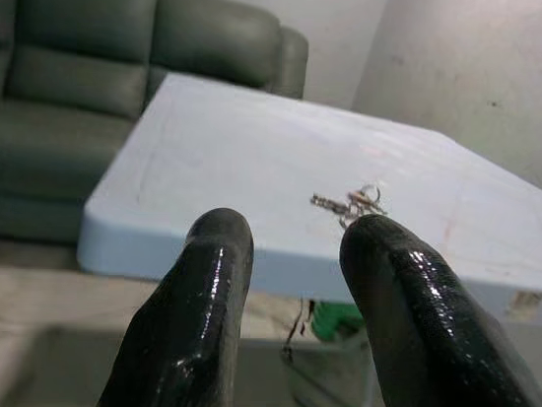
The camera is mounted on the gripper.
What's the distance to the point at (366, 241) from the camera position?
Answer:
9.3 cm
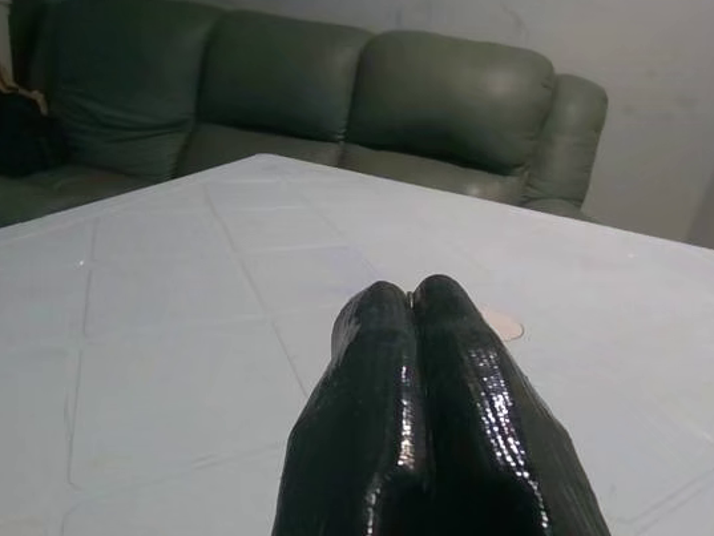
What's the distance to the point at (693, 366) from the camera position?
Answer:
38.1 cm
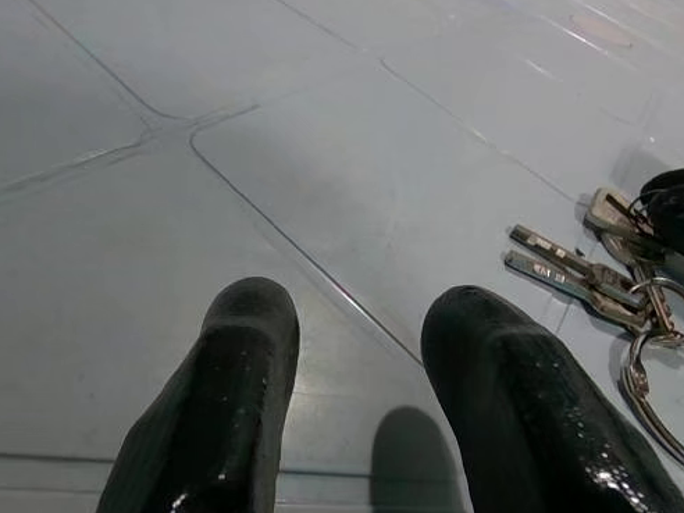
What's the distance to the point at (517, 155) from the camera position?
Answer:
21.0 cm
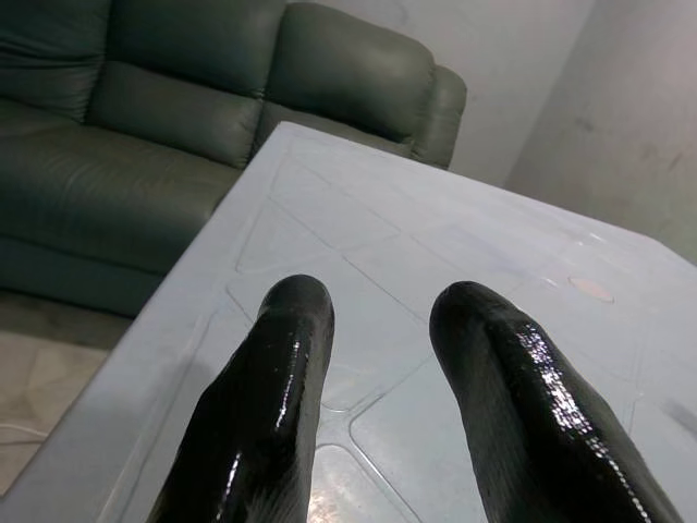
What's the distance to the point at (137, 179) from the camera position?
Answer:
99.9 cm
